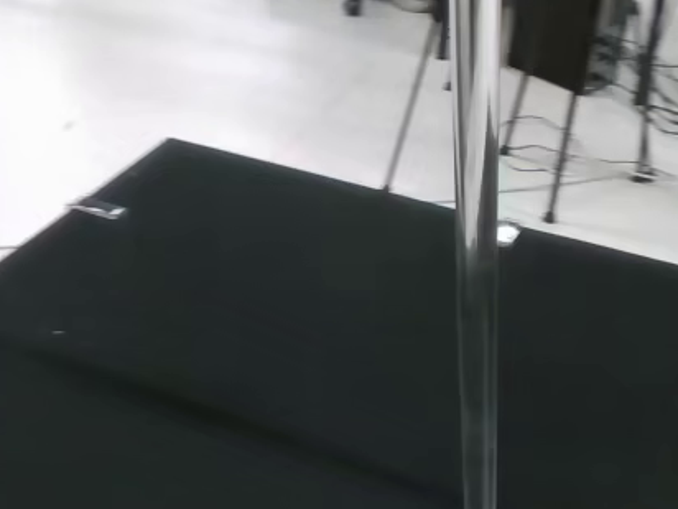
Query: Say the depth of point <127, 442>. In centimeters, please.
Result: It's 62.6 cm away.
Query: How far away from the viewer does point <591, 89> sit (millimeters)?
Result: It's about 3028 mm away.
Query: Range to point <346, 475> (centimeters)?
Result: It's roughly 61.5 cm from the lens.
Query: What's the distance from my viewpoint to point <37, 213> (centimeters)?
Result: Estimated at 220.8 cm.
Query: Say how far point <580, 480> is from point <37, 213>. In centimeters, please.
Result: My estimate is 179.3 cm.
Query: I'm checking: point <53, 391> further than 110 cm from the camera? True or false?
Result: False
